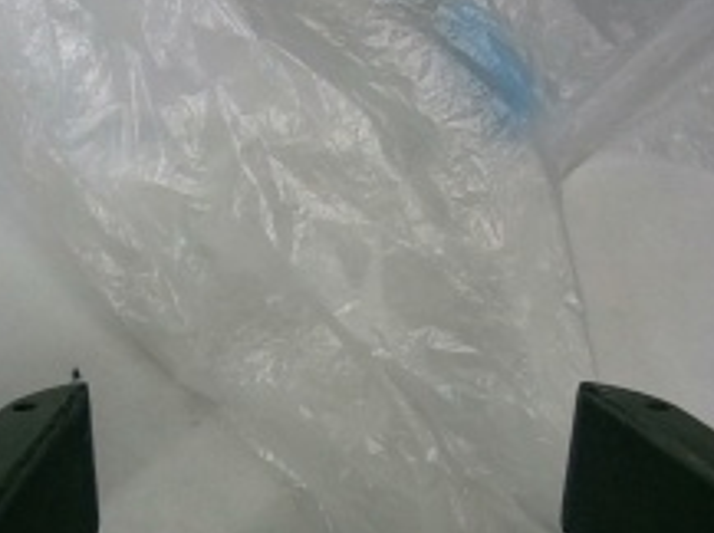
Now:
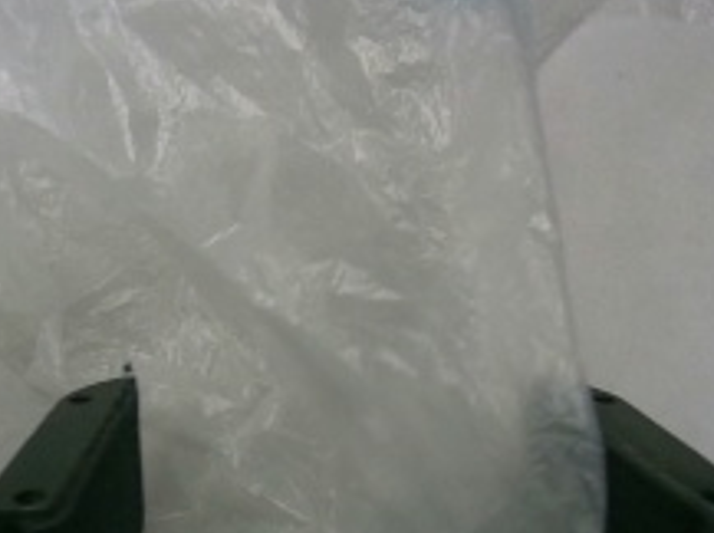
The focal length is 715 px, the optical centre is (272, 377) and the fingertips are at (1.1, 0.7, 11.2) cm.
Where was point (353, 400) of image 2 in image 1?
[447, 420]
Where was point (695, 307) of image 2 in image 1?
[680, 368]
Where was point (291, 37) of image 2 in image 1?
[392, 172]
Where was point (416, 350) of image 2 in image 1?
[489, 383]
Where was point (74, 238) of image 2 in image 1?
[227, 291]
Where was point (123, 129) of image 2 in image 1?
[268, 227]
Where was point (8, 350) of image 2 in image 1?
[179, 366]
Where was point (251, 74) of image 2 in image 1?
[363, 195]
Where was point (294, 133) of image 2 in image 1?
[394, 236]
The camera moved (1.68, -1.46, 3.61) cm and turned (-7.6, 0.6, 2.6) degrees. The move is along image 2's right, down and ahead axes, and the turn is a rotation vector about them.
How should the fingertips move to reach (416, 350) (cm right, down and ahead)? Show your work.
In image 1: (489, 383)
Lens distortion: small
Without the rotation = (489, 383) rotated by (7.6, -0.6, -2.6) degrees = (481, 278)
Shift in y = 278 - 350 = -72 px
Pixels from centre = 278 - 377 = -99 px
Depth = (focal length × move down - pixels from centre × move ahead) / shift = (715 × (-1.46) - (-99) × 3.61) / (-72) = (-1043.9 - (-357.39)) / (-72) = -686.51 / (-72) = 9.5 cm
Right of the camera = (x - centre x) × depth / focal length = (416 - 272) × 9.5 / 715 = 1.9 cm
Down from the camera = (y - centre y) × depth / focal length = (350 - 377) × 9.5 / 715 = -0.4 cm
Offset = (right, down, depth) - fingertips = (1.9, -0.4, 9.5) - (1.1, 0.7, 11.2) = (0.8, -1.1, -1.7) cm
Would closing now pinch that exact spot? maybe
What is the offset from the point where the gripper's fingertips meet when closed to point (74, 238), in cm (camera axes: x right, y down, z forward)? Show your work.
In image 1: (227, 291)
Lens distortion: small
Without the rotation = (227, 291) rotated by (7.6, -0.6, -2.6) degrees = (212, 195)
Shift in x = 212 - 74 = 138 px
Pixels from centre = 212 - 272 = -60 px
Depth = (focal length × move right - pixels from centre × move ahead) / shift = (715 × 1.68 - (-60) × 3.61) / 138 = (1201.2 - (-216.6)) / 138 = 1417.8 / 138 = 10.3 cm
Right of the camera = (x - centre x) × depth / focal length = (74 - 272) × 10.3 / 715 = -2.9 cm
Down from the camera = (y - centre y) × depth / focal length = (238 - 377) × 10.3 / 715 = -2.0 cm
Offset = (right, down, depth) - fingertips = (-2.9, -2.0, 10.3) - (1.1, 0.7, 11.2) = (-4.0, -2.7, -0.9) cm
Would closing now pinch that exact spot? no
